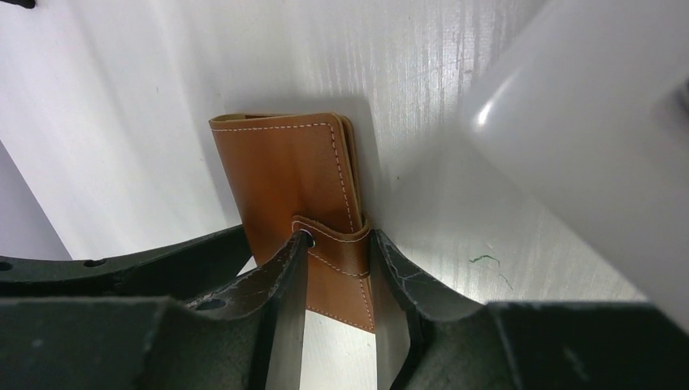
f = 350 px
distance from the surface at 227,101 to the surface at 685,148 is roughly 16.6 cm
The depth at the surface at 227,101 is 17.0 cm.
Between the surface at 593,130 and the surface at 480,246, the object deeper in the scene is the surface at 480,246.
The distance between the camera and the surface at 671,99 comes out to 8.1 cm.
The surface at 643,176 appears at a camera distance of 9.0 cm.
Of the surface at 685,148 and the surface at 92,147, the one nearer the lens is the surface at 685,148.
Measured in 3D, the distance from the surface at 480,246 to the surface at 92,147 is 31.4 cm.
